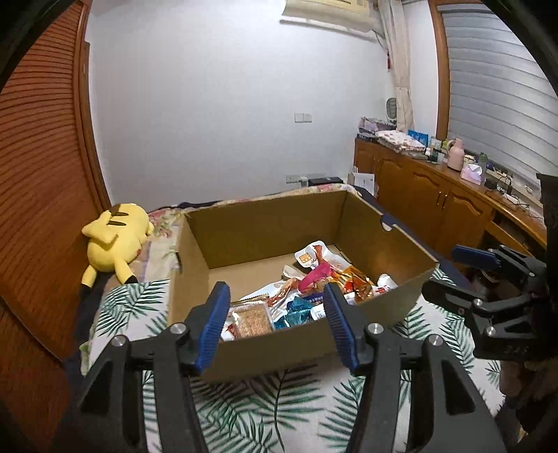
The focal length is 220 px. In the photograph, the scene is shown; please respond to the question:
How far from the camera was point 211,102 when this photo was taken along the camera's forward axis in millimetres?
1508

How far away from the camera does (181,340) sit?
0.232 ft

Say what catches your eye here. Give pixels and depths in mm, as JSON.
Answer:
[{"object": "cardboard box", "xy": [279, 343], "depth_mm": 173}]

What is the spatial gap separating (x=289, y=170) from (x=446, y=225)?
149.3 centimetres

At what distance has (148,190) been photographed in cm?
175.3

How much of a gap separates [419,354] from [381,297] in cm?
13.0

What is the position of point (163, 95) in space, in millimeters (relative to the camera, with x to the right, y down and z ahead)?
(-946, -1137, 1342)

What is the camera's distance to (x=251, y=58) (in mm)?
1366

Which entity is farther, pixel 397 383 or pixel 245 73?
pixel 245 73

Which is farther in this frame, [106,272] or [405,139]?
[405,139]

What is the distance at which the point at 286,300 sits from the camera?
0.318 meters

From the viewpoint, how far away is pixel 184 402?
44mm

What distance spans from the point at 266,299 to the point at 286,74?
1921 millimetres

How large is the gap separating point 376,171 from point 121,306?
6.725ft

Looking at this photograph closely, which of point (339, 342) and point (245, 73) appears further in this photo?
point (245, 73)

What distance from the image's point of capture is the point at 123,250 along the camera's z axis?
69.0 centimetres

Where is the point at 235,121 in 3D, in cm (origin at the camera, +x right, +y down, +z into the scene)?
(-35.4, -95.3, 166.0)

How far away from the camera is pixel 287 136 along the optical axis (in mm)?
1855
